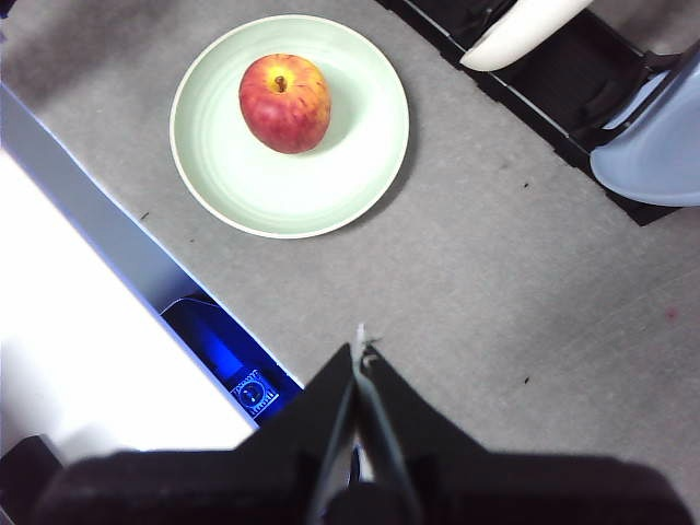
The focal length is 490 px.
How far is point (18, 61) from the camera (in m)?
0.449
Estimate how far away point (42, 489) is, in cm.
36.9
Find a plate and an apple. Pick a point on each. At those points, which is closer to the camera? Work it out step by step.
Plate: pixel (350, 164), depth ~ 43.0 cm
Apple: pixel (286, 104), depth ~ 36.6 cm
Depths: 36.6 < 43.0
Answer: apple
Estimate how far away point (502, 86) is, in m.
0.426
